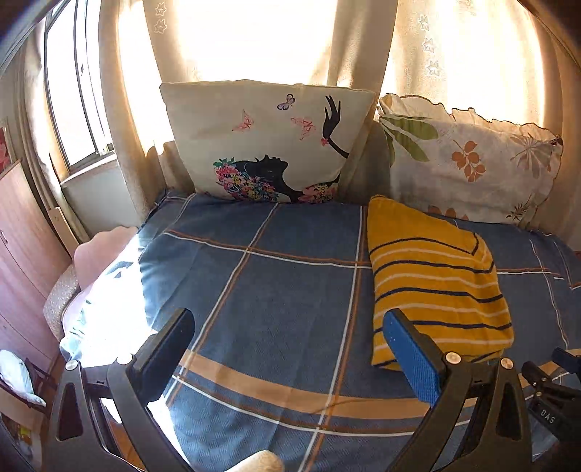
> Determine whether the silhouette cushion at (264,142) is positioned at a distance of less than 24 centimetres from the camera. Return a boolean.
false
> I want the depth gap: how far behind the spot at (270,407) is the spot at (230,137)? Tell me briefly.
Around 15.0 centimetres deeper.
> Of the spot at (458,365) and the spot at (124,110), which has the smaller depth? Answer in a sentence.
The closer one is the spot at (458,365).
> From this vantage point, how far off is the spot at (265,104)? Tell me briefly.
29.9 centimetres or so.
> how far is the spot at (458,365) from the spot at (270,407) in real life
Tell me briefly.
Roughly 20.8 centimetres.
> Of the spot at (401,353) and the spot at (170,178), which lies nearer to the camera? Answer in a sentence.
The spot at (401,353) is in front.
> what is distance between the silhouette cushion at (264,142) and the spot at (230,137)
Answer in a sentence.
My estimate is 6.2 centimetres.
